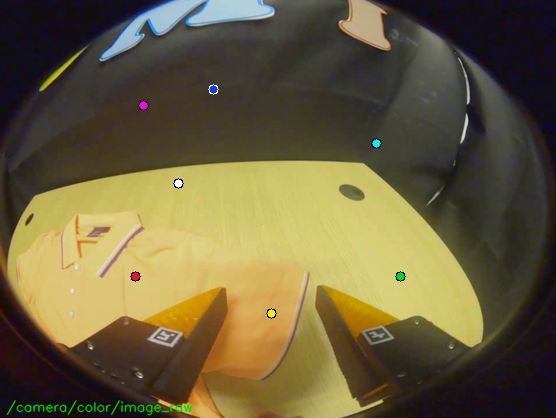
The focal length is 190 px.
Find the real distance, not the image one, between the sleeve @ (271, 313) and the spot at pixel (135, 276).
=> 0.152 m
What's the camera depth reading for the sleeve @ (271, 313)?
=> Looks like 0.146 m.
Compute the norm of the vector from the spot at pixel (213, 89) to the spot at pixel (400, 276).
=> Approximately 0.427 m.
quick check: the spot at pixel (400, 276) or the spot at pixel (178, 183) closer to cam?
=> the spot at pixel (400, 276)
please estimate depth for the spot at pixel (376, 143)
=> I'd say 0.397 m.
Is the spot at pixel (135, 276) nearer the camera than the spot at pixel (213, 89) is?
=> yep
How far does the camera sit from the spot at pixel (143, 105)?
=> Looks like 0.212 m.
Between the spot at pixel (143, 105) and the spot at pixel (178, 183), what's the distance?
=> Straight line: 0.187 m.
